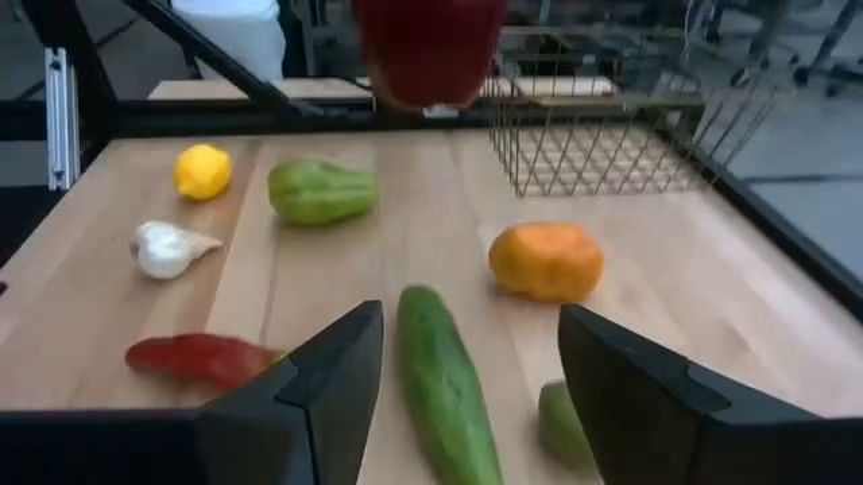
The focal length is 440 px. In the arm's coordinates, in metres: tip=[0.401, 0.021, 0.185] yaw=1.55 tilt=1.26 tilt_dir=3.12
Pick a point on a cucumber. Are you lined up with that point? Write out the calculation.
Cucumber: at (441, 384)
Where the gripper would land if it went straight down: below the picture
Offset right in the picture ~ -0.007 m
Offset up in the picture ~ 0.081 m
Picture right, in the arm's axes = (cos(yaw), sin(yaw)) = (cos(1.55), sin(1.55)) = (0.021, 1.000)
Picture up, in the arm's axes = (-sin(yaw), cos(yaw)) = (-1.000, 0.021)
Move = offset right * picture right + offset up * picture up = -0.007 * (0.021, 1.000) + 0.081 * (-1.000, 0.021) = (-0.081, -0.005) m
Goal = tip + move = (0.401, 0.021) + (-0.081, -0.005) = (0.320, 0.016) m
Length of the move = sqrt((-0.081)**2 + (-0.005)**2) = 0.081 m
Lined up (within 0.02 m)? 0.081 >= 0.02, so no
